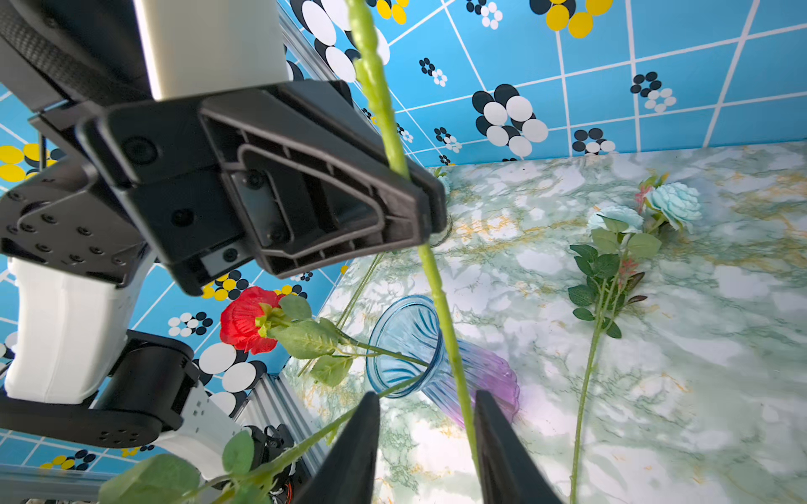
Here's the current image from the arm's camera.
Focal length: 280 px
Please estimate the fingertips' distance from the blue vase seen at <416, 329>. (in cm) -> Close to 21.8 centimeters.
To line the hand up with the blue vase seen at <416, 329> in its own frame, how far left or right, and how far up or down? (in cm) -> Go 0.5 centimeters to the left and 12.8 centimeters down.
